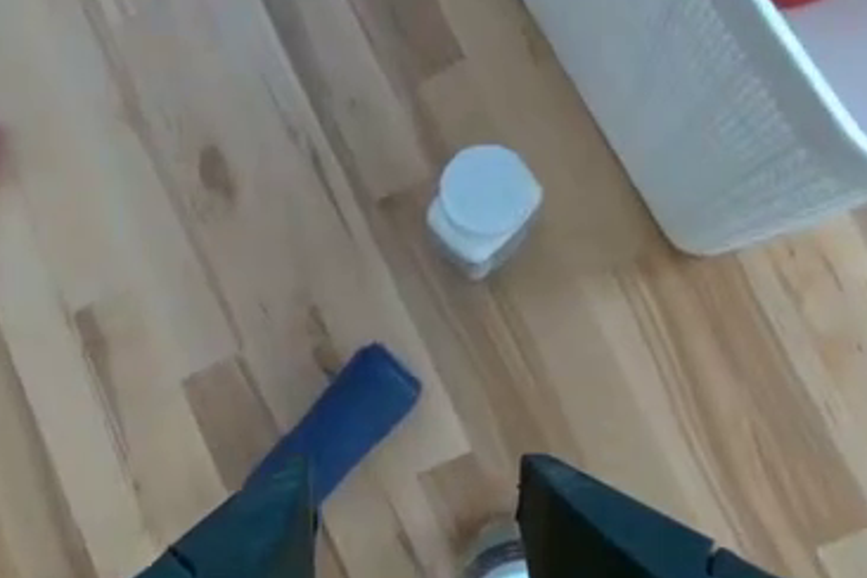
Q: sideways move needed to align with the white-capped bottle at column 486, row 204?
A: 4.8 cm to the right
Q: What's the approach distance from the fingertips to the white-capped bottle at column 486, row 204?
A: 23.9 cm
